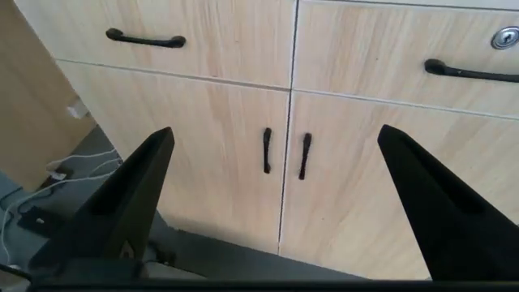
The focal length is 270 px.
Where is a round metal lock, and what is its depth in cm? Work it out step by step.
Location: (505, 39)
Edges: (504, 27), (504, 49)
Size in pixels = 49 - 27 = 22 px
Physical size ≈ 2.5 cm
Depth = focal length × physical size / size in pixels = 270 × 2.5 / 22 = 30.7 cm
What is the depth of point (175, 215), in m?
1.095
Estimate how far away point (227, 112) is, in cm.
50.1
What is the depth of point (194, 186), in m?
0.820
